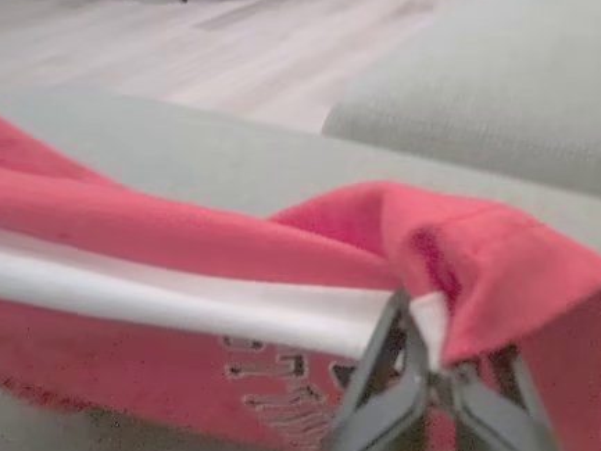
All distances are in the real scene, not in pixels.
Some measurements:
Can you estimate how far point <199, 296> is from point <542, 201>?
=> Approximately 33.6 cm
From the camera's point of view, which is nearer: point <181, 89> or point <368, 276>?
=> Point <368, 276>
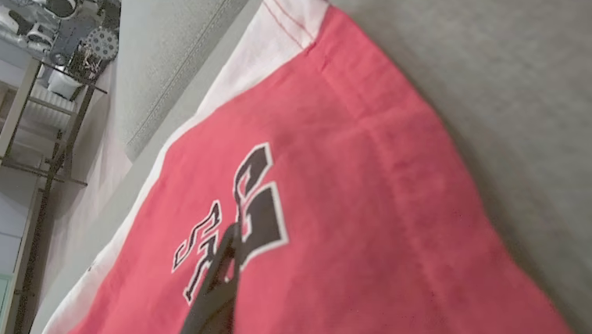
Can you estimate how far point <62, 95> is from point <13, 35>?
=> Approximately 55.9 cm
From the camera's point of view, which is nearer: point <62, 95> or point <96, 103>?
=> Point <96, 103>
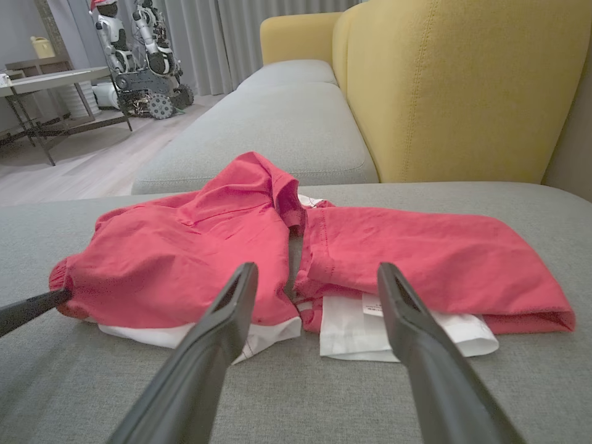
Can you estimate how far point <242, 413> is from point <170, 119>?
=> Approximately 287.0 cm
From the camera's point of view, which is nearer: point <8, 164> or point <349, 40>?
=> Point <349, 40>
